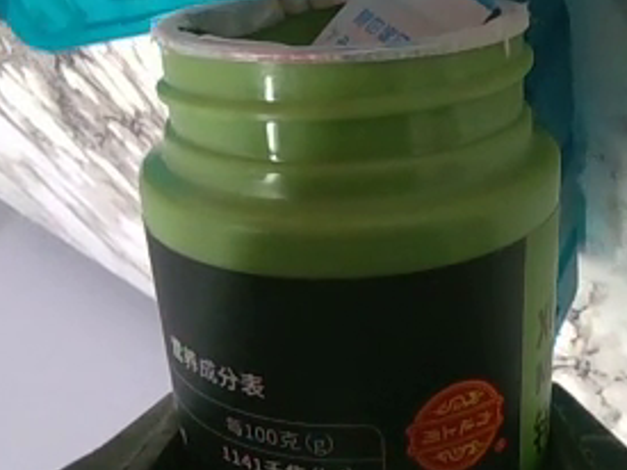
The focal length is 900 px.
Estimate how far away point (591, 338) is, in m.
0.23
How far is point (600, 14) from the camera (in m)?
0.13
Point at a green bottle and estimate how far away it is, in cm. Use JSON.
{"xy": [349, 201], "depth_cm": 8.9}
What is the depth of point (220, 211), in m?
0.09
